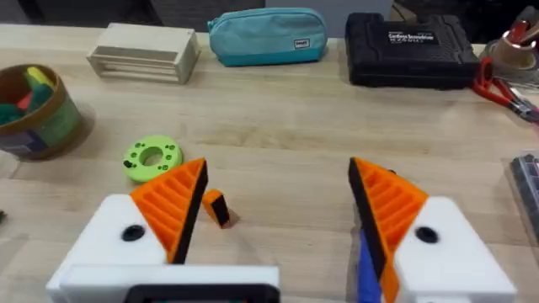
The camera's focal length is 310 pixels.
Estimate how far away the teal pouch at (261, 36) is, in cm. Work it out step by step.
Actual size ~ 23.3 cm
Endpoints: (209, 39), (326, 33)
Size in pixels = sqrt((326 - 209)**2 + (39 - 33)**2) = 117 px
Distance = focal length * actual size / size in pixels = 310 * 23.3 / 117 = 61.7 cm
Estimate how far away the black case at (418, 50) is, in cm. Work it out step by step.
Actual size ~ 22.8 cm
Endpoints: (346, 49), (473, 52)
Size in pixels = sqrt((473 - 346)**2 + (52 - 49)**2) = 127 px
Distance = focal length * actual size / size in pixels = 310 * 22.8 / 127 = 55.7 cm
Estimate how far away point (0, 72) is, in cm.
49.5
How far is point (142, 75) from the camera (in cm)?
61.7
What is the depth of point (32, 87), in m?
0.489
